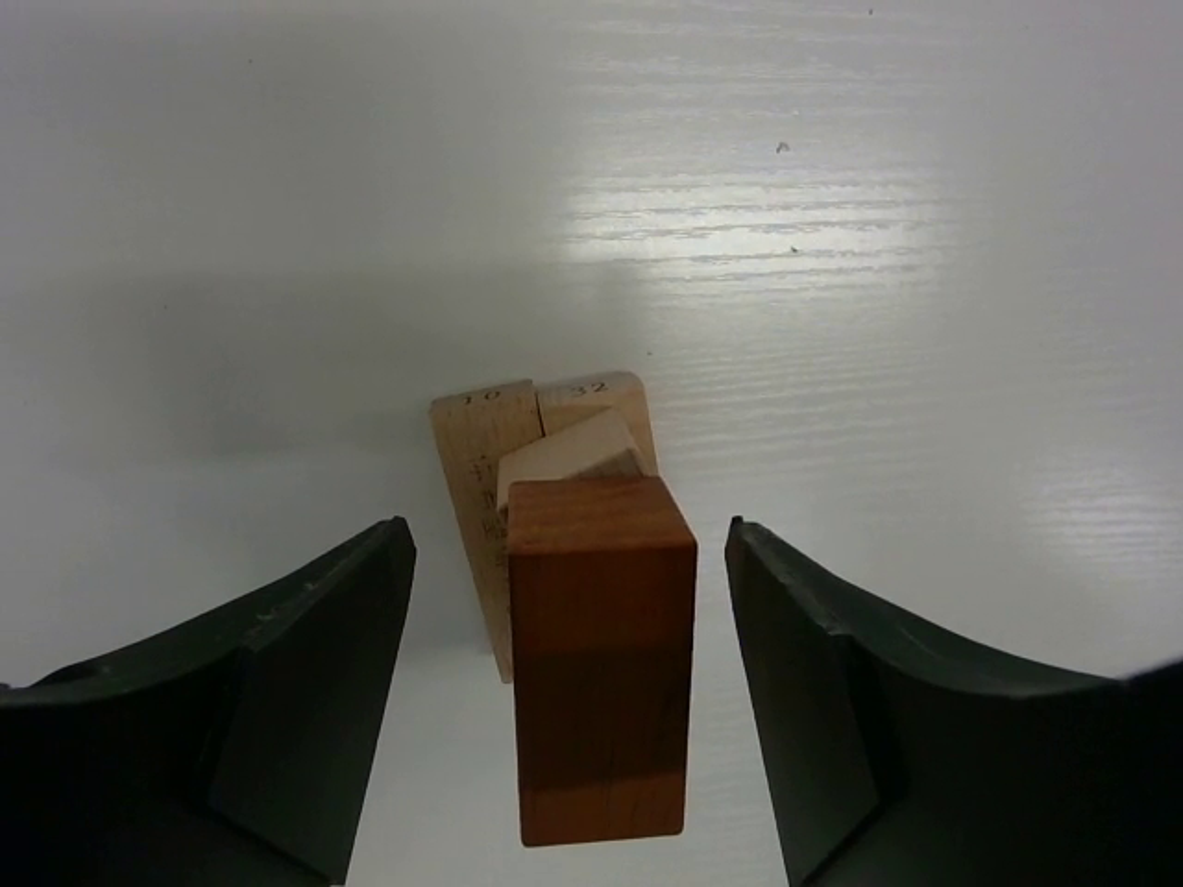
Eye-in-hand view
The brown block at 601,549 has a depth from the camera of four inches.
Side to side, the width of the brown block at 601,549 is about one inch.
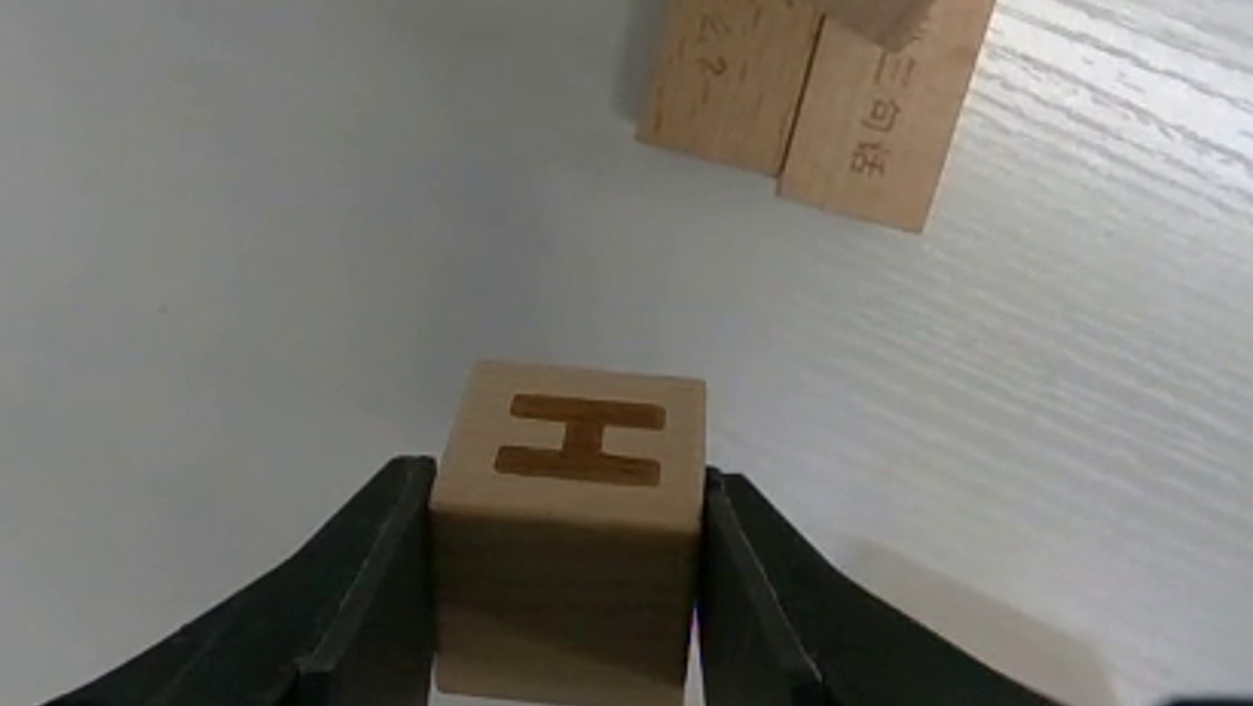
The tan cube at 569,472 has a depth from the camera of five inches.
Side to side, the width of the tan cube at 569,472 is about one inch.
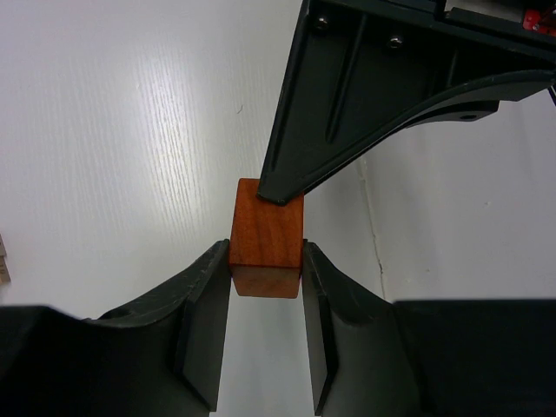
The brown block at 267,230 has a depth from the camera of six inches.
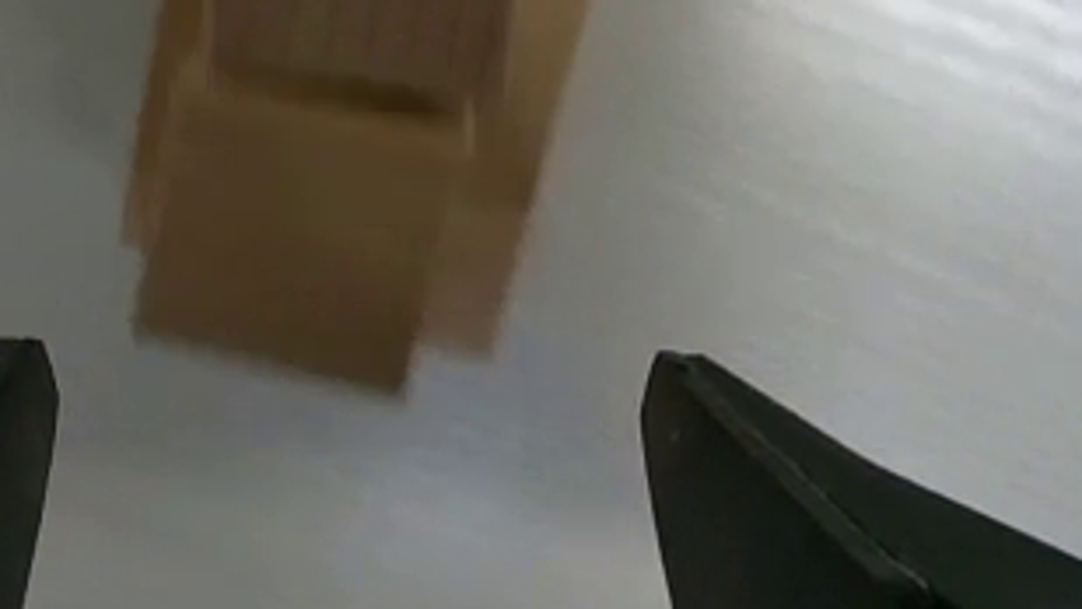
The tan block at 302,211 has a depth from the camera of five inches.
